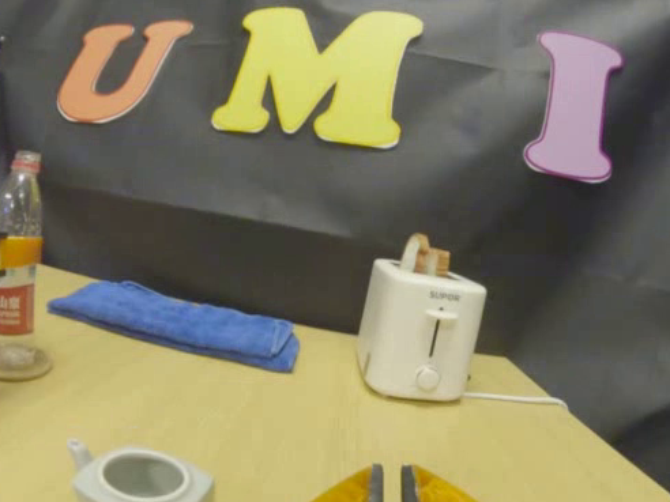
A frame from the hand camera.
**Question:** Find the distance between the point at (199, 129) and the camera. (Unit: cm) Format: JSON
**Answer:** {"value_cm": 78.0}

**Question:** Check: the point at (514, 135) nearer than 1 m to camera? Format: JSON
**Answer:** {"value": true}

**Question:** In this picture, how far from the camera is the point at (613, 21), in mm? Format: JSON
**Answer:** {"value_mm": 614}

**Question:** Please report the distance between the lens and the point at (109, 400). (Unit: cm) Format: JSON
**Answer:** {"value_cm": 36.8}

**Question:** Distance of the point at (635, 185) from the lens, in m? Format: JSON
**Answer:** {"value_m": 0.626}

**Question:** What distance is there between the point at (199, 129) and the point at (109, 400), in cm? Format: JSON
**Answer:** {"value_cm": 58.3}

